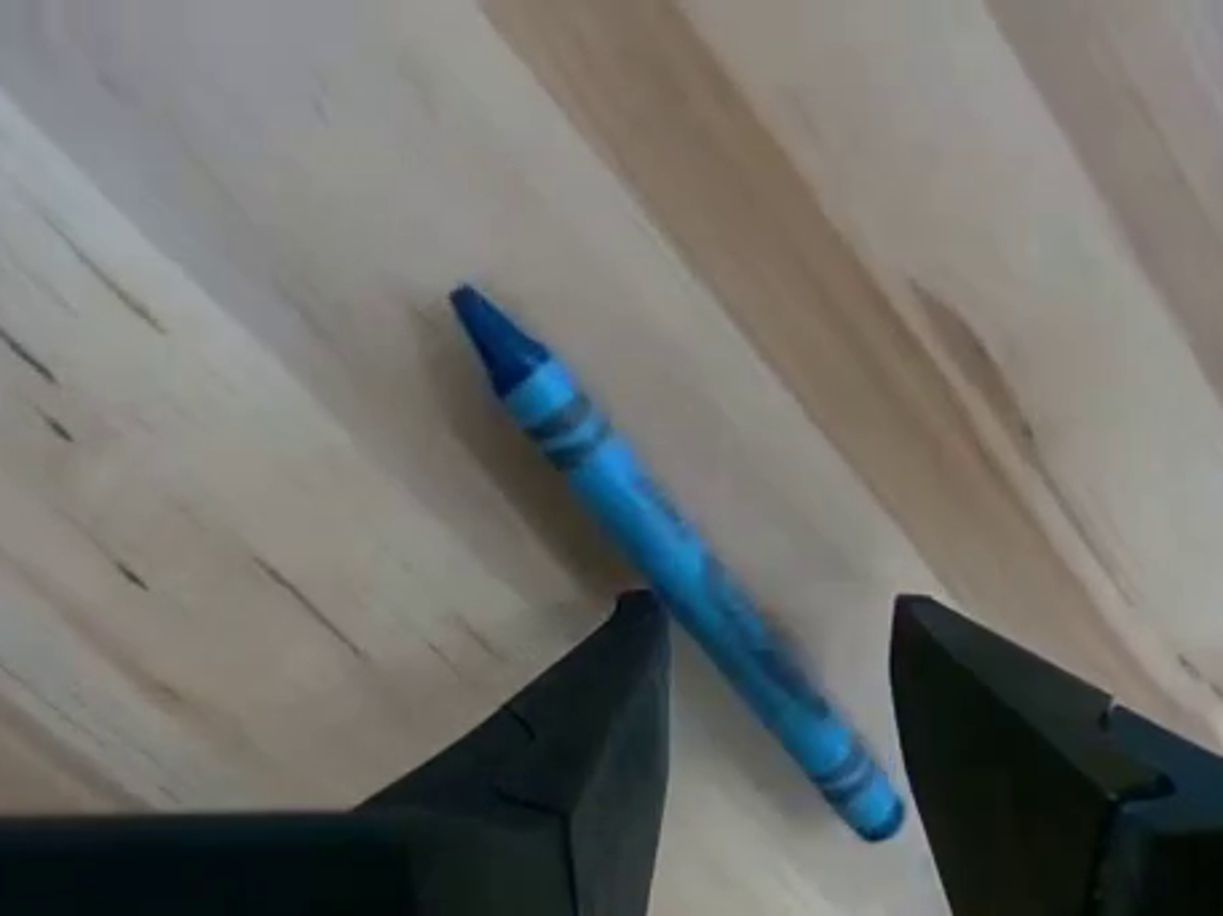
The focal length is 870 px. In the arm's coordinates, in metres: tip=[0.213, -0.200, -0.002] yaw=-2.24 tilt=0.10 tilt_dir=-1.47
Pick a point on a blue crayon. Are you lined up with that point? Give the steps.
Blue crayon: pixel (673, 569)
Going straight down, the gripper lands at: (784, 598)
Error right in the picture ~ -0.016 m
Error up in the picture ~ 0.007 m
Picture right, in the arm's axes = (cos(yaw), sin(yaw)) = (cos(-2.24), sin(-2.24)) = (-0.620, -0.784)
Picture up, in the arm's axes = (-sin(yaw), cos(yaw)) = (0.784, -0.620)
Move = error right * picture right + error up * picture up = -0.016 * (-0.620, -0.784) + 0.007 * (0.784, -0.620) = (0.015, 0.008) m
Goal = tip + move = (0.213, -0.200) + (0.015, 0.008) = (0.228, -0.192) m
Distance to move = sqrt(0.015**2 + 0.008**2) = 0.017 m
Lined up (within 0.02 m)? 0.017 < 0.02, so yes
